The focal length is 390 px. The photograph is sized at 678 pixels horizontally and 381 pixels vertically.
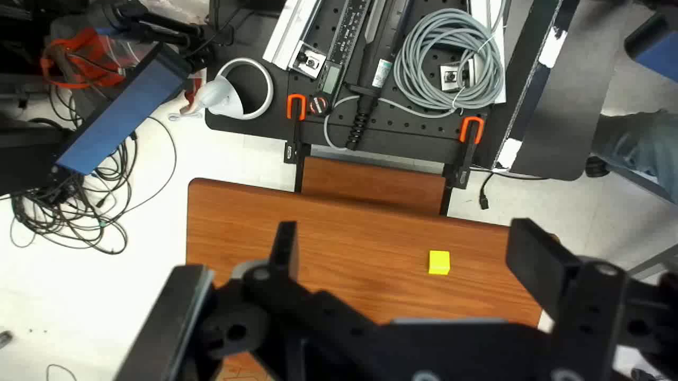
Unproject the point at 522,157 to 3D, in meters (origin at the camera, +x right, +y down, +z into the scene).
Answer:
(0.271, -0.049, 0.575)

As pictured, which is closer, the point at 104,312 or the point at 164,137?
the point at 164,137

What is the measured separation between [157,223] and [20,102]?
687 mm

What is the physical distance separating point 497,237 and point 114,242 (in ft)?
5.524

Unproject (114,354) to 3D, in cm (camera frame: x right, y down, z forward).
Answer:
(-107.8, 78.5, 186.9)

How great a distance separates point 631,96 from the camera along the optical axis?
1.260 meters

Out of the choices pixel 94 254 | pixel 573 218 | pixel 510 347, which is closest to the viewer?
pixel 510 347

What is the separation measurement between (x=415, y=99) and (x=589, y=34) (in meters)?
0.244

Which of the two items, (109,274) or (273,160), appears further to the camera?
(109,274)

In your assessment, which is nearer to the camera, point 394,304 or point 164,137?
point 394,304

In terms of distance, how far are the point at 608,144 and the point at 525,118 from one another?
0.642m

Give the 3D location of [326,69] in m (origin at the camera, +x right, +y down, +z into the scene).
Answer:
(-0.019, -0.180, 0.574)

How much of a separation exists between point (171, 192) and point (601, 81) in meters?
1.529

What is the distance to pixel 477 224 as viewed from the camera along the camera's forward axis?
0.604 meters

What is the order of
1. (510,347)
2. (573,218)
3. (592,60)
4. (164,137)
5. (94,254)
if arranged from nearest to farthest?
(510,347) → (592,60) → (573,218) → (164,137) → (94,254)

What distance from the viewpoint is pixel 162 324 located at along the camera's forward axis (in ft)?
0.302

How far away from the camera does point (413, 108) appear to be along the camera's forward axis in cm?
57.8

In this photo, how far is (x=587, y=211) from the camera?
1.397 metres

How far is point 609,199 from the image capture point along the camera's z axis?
54.08 inches

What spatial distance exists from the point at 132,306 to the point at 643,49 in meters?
1.989

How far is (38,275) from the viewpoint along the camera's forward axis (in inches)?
71.99

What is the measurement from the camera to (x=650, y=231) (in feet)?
4.520

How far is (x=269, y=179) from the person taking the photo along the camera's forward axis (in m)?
1.546
